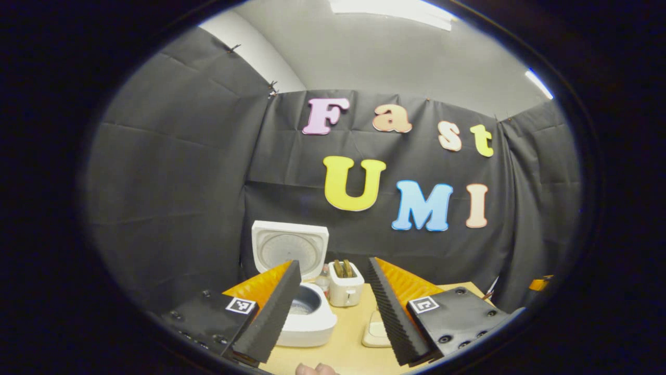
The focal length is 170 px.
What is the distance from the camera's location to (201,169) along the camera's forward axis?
2.171 ft

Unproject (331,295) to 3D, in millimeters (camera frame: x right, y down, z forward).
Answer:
(-11, 506, 580)

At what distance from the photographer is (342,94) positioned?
106.2cm

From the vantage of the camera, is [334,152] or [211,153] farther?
[334,152]

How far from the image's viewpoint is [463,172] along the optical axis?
2.732 ft

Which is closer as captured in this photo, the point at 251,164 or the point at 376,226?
the point at 376,226

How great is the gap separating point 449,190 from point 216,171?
1.39 m

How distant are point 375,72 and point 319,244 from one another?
280.6cm

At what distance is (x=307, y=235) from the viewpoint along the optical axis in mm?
519

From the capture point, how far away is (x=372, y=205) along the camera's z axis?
923 millimetres

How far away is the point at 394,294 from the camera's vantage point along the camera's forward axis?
8.1 cm

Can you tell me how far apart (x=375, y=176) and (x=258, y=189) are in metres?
0.75

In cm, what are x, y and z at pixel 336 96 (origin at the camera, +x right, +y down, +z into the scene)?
(2.5, -80.9, 106.5)

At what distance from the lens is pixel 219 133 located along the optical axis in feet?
2.46

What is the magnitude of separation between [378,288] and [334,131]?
105.6cm

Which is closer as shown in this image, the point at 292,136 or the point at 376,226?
the point at 376,226

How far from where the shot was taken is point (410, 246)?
2.817 feet

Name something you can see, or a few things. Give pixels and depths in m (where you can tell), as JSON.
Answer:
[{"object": "white rice cooker", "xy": [307, 318]}, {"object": "white toaster", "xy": [345, 284], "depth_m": 0.572}]
